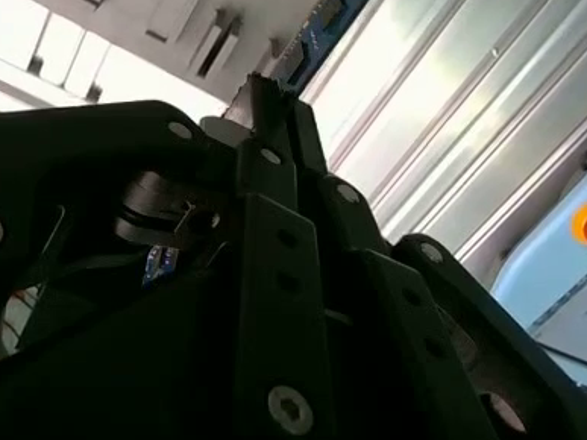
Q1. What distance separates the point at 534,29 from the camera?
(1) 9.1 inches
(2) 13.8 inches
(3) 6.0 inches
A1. (2) 13.8 inches

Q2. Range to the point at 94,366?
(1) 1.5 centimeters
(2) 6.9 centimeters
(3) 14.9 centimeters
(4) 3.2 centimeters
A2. (2) 6.9 centimeters

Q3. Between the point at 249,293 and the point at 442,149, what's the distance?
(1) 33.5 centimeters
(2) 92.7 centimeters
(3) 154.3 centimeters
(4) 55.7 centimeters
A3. (1) 33.5 centimeters

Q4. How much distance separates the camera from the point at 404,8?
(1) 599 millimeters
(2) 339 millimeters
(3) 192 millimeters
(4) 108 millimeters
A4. (2) 339 millimeters

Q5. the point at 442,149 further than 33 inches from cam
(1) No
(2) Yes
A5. (1) No

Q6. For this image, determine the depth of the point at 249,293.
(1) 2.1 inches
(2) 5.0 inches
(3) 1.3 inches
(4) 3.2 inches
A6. (4) 3.2 inches

